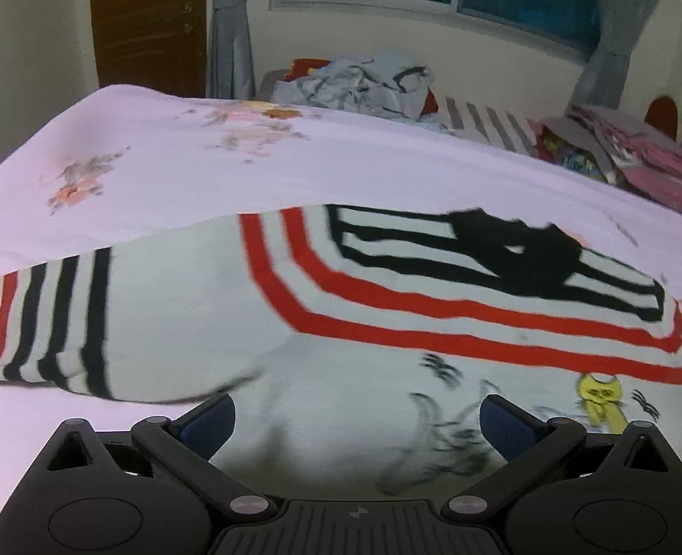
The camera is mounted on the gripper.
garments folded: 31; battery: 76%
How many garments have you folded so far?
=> I have folded 31 garments so far.
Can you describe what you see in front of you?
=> A white long-sleeved top with red and black stripes and cat drawings is spread out on a pale floral sheet, with piles of cloth and a brown door in the background.
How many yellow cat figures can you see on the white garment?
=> One yellow cat
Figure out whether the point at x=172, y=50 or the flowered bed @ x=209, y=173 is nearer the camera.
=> flowered bed @ x=209, y=173
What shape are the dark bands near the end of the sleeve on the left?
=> They are long, narrow stripes.
